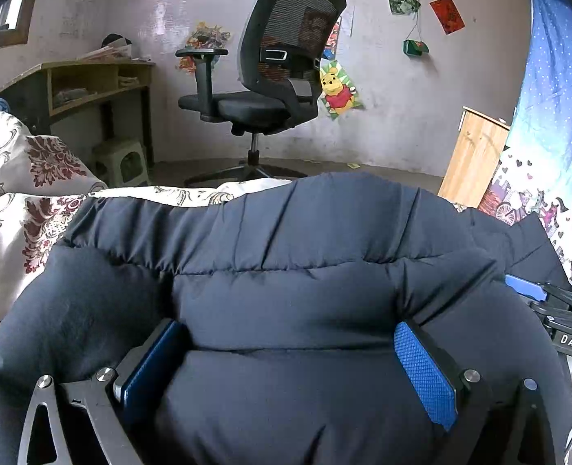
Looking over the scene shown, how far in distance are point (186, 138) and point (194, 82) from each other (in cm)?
39.6

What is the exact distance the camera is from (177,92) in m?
1.337

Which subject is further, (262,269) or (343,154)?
(343,154)

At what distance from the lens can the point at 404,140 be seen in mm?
1848

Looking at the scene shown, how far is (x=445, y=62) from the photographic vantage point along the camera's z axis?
142.8 cm

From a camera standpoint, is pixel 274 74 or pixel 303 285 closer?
pixel 303 285

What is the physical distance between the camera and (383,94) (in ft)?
5.221

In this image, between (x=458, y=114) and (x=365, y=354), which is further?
(x=458, y=114)

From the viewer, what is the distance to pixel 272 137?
5.559 feet

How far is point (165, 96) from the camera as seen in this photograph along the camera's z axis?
1325 millimetres

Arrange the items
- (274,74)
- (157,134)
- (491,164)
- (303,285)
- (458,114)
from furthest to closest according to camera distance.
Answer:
(458,114) > (157,134) > (491,164) > (274,74) > (303,285)

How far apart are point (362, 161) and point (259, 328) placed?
79.46 inches

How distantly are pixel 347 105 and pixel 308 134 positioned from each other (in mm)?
366

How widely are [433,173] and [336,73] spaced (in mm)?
1349

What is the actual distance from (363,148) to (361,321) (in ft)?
6.475

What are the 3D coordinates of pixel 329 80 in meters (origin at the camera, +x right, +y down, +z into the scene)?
(0.298, -1.062, 1.496)

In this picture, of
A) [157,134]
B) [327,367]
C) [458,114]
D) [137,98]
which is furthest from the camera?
[458,114]

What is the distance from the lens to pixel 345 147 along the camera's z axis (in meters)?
1.819

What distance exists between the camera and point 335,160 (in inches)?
73.64

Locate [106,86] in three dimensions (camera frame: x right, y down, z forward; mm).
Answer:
(-717, -604, 681)

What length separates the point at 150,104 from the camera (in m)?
1.326

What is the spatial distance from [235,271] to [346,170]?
177.0cm

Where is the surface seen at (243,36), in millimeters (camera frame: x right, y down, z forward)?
(-127, -594, 573)
